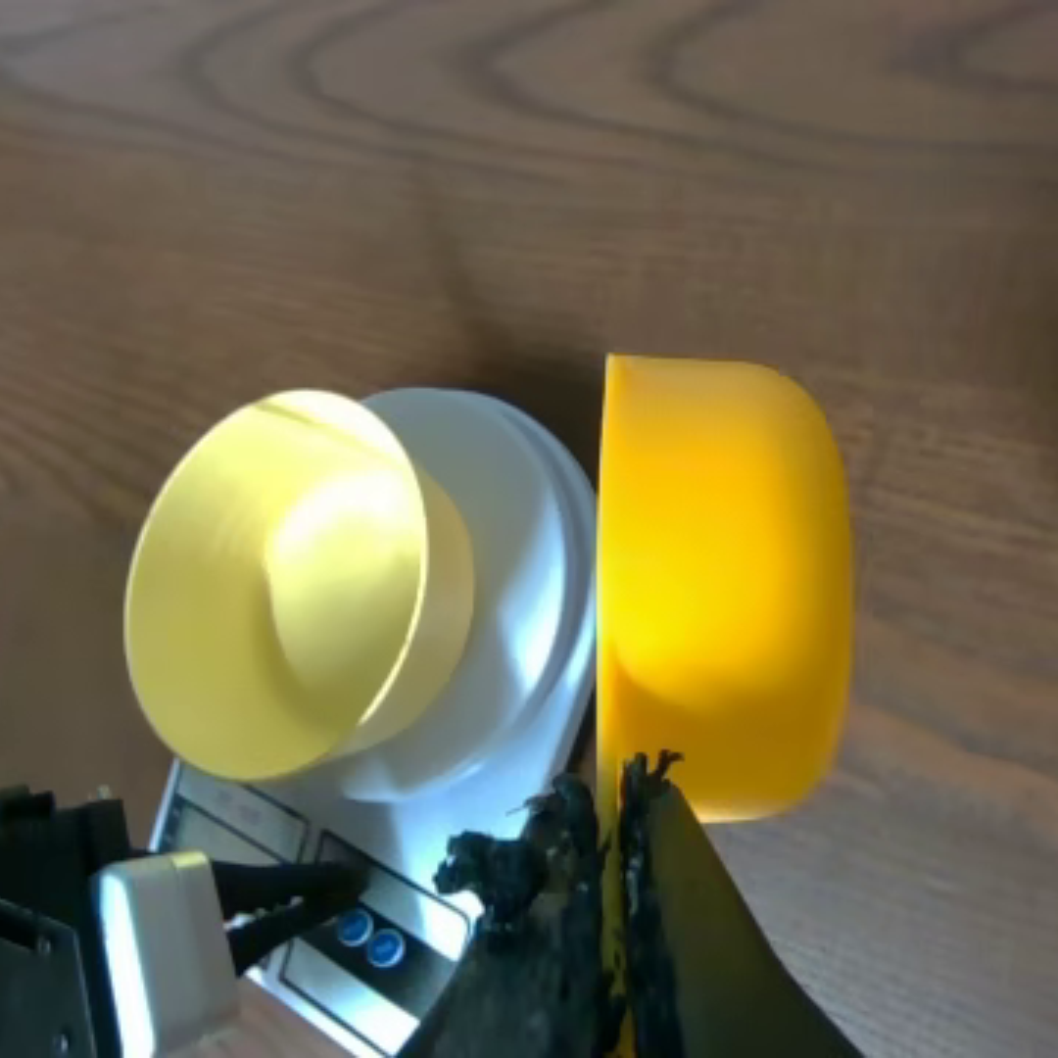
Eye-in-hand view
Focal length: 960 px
- check: width of the yellow scoop at (724, 518) < 7 centimetres? Yes or no?
- Yes
- How far are the pale yellow bowl at (301, 577) and the white scale at (371, 809) from each other, in centimeters? Use a full sentence.
- From the pale yellow bowl at (301, 577) to the white scale at (371, 809) it is 8.3 centimetres.
- Camera-to-pale yellow bowl at (301, 577) range, in centimeters? Use a full sentence.
- The pale yellow bowl at (301, 577) is at a depth of 33.3 centimetres.
